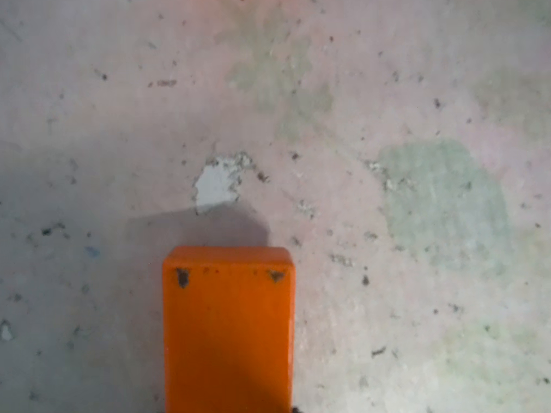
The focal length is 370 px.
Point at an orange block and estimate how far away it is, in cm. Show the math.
Location: (226, 287)
Edge pixels: (165, 381), (291, 381)
Size in the image = 291 - 165 = 126 px
Real size ≈ 2.7 cm
Depth = focal length × real size / size in the image = 370 × 2.7 / 126 = 7.9 cm
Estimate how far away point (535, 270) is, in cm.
10.6
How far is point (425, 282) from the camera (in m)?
0.101
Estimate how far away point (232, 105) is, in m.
0.086
